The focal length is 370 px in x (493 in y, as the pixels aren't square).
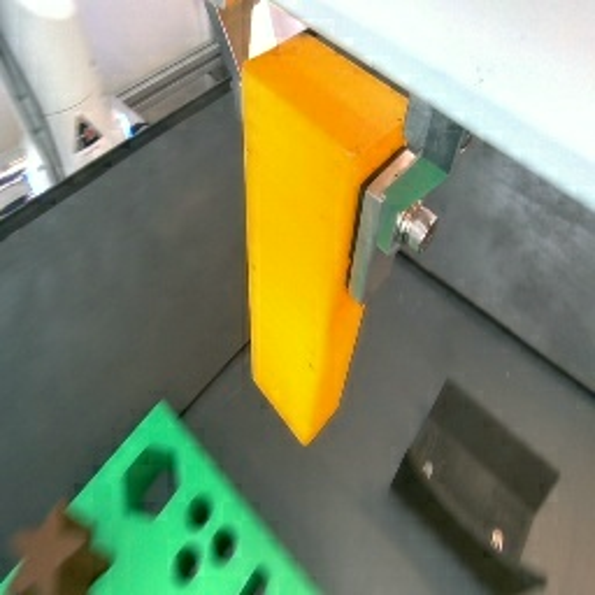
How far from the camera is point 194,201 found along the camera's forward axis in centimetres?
42.1

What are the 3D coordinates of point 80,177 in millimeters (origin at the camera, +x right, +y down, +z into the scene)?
(-215, -94, 369)

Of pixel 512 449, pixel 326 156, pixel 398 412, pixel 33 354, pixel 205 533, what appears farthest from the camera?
pixel 398 412

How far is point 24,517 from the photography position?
33.6cm

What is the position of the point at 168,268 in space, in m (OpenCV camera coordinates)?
(-0.136, -0.027, 0.406)

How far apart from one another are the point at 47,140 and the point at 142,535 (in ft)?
1.273

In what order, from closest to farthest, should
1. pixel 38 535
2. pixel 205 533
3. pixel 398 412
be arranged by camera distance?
pixel 38 535, pixel 205 533, pixel 398 412

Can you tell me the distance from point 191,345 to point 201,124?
0.638 feet

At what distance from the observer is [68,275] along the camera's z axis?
1.157 feet

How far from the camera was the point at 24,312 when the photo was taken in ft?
1.093

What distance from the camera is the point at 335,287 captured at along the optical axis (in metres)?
0.147

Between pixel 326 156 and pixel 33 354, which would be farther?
pixel 33 354

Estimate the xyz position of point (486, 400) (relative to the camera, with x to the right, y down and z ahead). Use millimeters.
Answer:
(231, 89, 424)

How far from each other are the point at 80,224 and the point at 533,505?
496 mm

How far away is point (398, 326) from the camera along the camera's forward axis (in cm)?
47.6

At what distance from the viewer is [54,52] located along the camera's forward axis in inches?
16.71

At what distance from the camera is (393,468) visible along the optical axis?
38.8 cm

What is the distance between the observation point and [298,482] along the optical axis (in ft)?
1.254

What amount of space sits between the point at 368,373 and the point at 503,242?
0.714 feet

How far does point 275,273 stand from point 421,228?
0.072m

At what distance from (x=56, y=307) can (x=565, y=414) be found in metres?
0.554

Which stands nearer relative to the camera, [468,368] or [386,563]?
[386,563]

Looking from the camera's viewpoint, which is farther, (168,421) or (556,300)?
(556,300)
